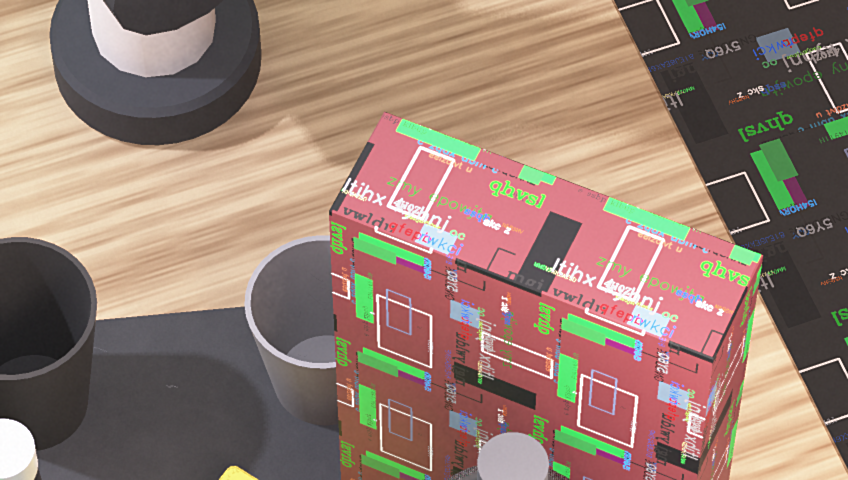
Tell me the distance between the camera and the spot at pixel (x=733, y=61).
a. 9 ft b. 17 ft
Answer: a.
Is the gap between the camera and the spot at pixel (x=605, y=264) smaller than 8 ft?
a. Yes b. No
Answer: a.
Estimate depth: the spot at pixel (x=432, y=167).
a. 5 ft b. 3 ft
Answer: a.
If I'm looking through this camera, how far away is the spot at pixel (x=611, y=470)?
a. 5 ft b. 3 ft c. 2 ft
Answer: a.
